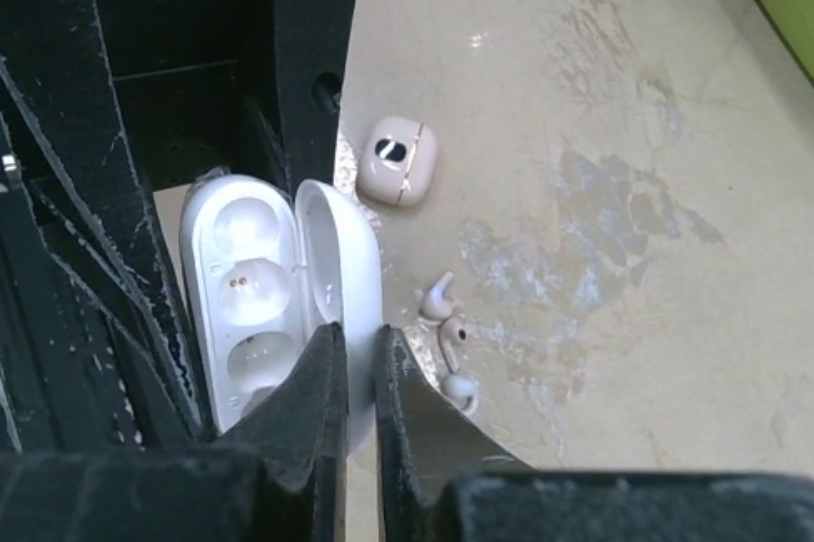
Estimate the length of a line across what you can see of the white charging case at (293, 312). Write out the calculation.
Real span ≈ 4.3 cm
Edge pixels: (192, 312), (381, 312)
Apparent span = 381 - 192 = 189 px
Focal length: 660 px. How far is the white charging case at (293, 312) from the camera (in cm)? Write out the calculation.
Depth = focal length · real span / apparent span = 660 · 4.3 / 189 = 15.0 cm
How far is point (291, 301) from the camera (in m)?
0.155
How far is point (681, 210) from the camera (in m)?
0.424
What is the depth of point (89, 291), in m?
0.178
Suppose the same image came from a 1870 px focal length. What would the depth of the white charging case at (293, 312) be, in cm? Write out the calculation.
Depth = focal length · real span / apparent span = 1870 · 4.3 / 189 = 42.5 cm
